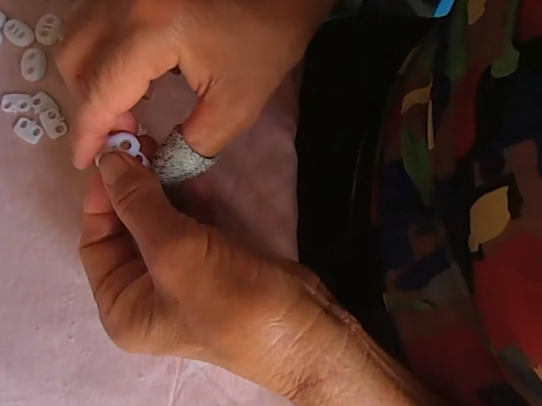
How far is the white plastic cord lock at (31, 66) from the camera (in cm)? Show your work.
Edges: (33, 47), (33, 81)
Real span: about 2.2 cm
Span in pixels = 81 - 47 = 34 px
Focal length: about 400 px
Distance from the camera = focal length * real span / span in pixels = 400 * 2.2 / 34 = 25.9 cm
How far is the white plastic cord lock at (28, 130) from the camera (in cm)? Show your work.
Edges: (16, 121), (40, 138)
Real span: about 1.9 cm
Span in pixels = sqrt((40 - 16)^2 + (138 - 121)^2) = 29 px
Distance from the camera = focal length * real span / span in pixels = 400 * 1.9 / 29 = 26.2 cm
